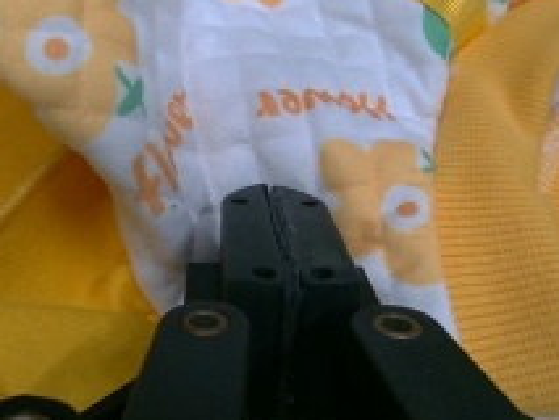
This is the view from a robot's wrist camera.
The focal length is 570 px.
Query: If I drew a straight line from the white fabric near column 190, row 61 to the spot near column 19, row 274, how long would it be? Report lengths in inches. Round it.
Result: 2 in
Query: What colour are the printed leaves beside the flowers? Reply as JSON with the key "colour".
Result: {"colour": "green"}
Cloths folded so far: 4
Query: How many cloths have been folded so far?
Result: 4 cloths have been folded so far.
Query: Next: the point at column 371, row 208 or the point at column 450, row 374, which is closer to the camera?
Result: The point at column 450, row 374
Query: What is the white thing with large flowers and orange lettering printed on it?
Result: A piece of quilted fabric
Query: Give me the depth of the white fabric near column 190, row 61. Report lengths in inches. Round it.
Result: 4 in
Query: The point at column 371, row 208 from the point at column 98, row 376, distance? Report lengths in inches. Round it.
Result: 2 in
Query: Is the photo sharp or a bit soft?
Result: A bit soft and grainy
